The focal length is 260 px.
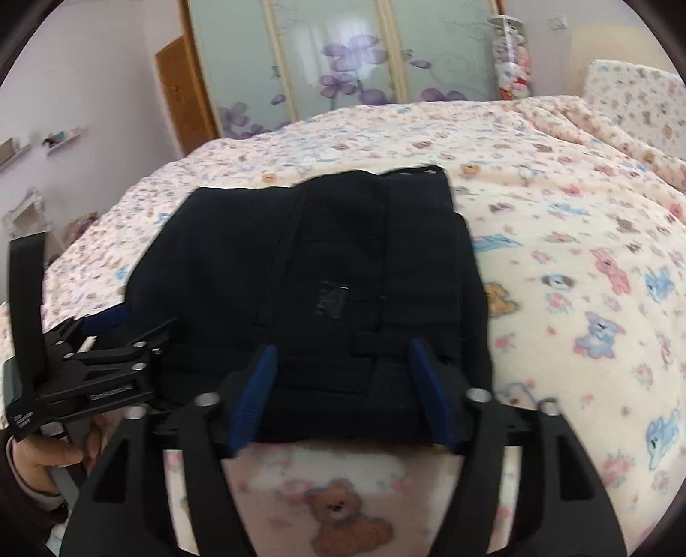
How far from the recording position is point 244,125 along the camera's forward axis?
187.5cm

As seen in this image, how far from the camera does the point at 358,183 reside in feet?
0.584

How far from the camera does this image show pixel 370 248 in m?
0.146

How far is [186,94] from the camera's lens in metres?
2.027

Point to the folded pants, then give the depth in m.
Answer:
[300, 266], 0.157 m

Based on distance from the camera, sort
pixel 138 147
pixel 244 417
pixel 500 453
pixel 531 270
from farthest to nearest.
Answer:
1. pixel 138 147
2. pixel 531 270
3. pixel 244 417
4. pixel 500 453

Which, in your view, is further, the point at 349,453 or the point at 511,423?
the point at 349,453

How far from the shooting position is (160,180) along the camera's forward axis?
0.743 metres

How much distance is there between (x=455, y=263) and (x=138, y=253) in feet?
1.485

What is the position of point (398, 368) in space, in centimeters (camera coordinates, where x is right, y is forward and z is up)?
(2.3, 10.2, -3.6)

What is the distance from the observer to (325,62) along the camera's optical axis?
4.769 ft

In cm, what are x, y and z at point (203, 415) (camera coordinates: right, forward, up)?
(-4.1, 6.3, -4.0)

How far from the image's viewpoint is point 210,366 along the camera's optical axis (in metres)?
0.124

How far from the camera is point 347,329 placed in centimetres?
12.1

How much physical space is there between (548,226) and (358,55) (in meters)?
1.969

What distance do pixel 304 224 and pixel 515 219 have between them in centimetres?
18.7

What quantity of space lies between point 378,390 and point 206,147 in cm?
127.9

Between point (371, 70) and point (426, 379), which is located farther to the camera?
point (371, 70)
